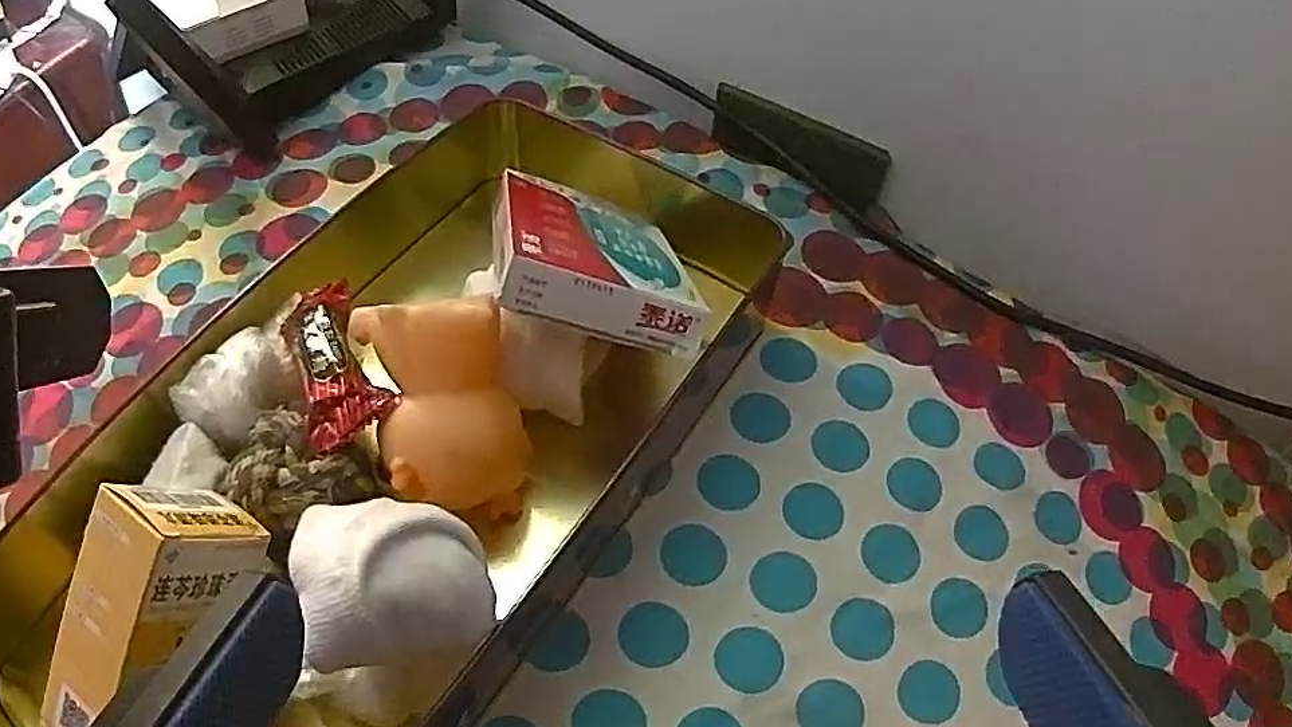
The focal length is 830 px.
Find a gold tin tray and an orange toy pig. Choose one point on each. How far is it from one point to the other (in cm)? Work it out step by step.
Gold tin tray: at (411, 231), depth: about 35.8 cm
Orange toy pig: at (455, 448), depth: about 25.6 cm
Offset in the image plane: about 9.5 cm
Depth offset = 35.8 - 25.6 = 10.2 cm
Straight-line distance = sqrt(offset in the image plane^2 + depth offset^2) = sqrt(9.5^2 + 10.2^2) = 13.9 cm
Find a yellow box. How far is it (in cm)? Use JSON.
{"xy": [157, 551], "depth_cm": 18.0}
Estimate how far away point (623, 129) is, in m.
0.436
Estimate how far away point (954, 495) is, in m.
0.316
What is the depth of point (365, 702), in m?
0.219
